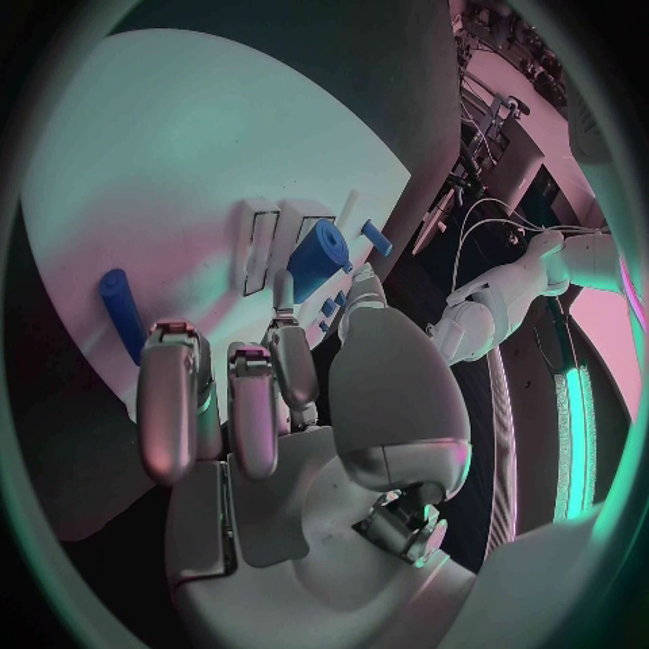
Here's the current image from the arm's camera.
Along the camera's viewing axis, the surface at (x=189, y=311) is 106 mm out.
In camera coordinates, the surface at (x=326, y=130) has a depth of 97 mm.
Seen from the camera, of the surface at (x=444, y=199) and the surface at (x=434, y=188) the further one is the surface at (x=444, y=199).
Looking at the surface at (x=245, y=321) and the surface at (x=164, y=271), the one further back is the surface at (x=245, y=321).
